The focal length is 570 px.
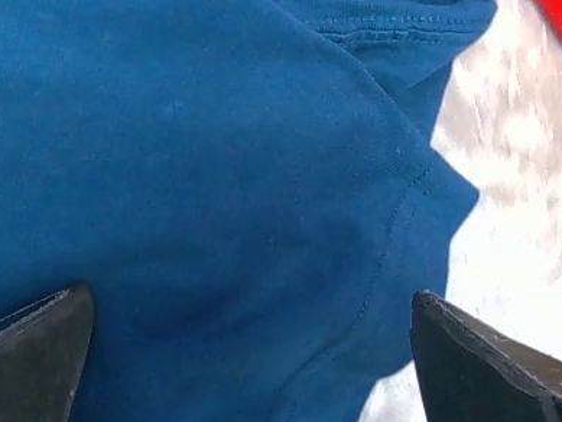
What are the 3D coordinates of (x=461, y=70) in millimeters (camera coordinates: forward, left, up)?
(208, -65, 51)

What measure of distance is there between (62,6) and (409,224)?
0.399 feet

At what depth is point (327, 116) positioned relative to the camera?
0.555 ft

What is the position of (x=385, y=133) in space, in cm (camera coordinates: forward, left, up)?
(18.0, -3.3, 2.4)

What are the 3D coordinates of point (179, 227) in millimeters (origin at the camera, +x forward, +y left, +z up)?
(151, 27, -5)

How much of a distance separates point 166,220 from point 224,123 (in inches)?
1.21

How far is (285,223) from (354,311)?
0.122 ft

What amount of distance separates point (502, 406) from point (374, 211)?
98mm

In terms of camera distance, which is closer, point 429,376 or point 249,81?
point 429,376

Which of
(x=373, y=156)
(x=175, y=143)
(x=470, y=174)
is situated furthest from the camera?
(x=470, y=174)

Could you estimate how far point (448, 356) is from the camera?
0.115 m

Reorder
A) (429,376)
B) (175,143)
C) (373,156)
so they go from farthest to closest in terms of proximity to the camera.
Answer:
(373,156)
(175,143)
(429,376)

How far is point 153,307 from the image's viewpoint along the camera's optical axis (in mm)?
152

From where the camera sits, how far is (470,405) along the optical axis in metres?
0.102

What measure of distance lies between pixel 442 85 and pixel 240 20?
0.268 ft

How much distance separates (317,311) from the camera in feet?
0.563

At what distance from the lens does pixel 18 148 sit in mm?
135

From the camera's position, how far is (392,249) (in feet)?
0.608

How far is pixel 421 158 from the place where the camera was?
0.619ft

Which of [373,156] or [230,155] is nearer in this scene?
[230,155]

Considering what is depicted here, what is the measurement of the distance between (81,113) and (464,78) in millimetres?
137

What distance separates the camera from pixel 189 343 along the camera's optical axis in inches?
6.18

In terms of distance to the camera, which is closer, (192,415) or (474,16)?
(192,415)
